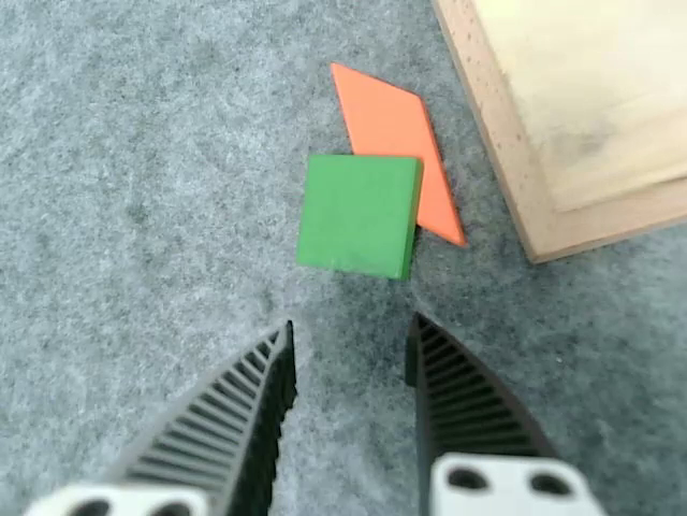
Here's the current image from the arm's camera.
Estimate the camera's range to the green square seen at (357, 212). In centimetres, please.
14.3cm.
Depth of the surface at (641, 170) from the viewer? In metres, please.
0.134m.
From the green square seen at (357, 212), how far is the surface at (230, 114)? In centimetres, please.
6.6cm.
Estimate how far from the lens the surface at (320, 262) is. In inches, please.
5.6in.
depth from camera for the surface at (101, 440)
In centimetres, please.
15.8cm.
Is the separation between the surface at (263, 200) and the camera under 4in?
No.
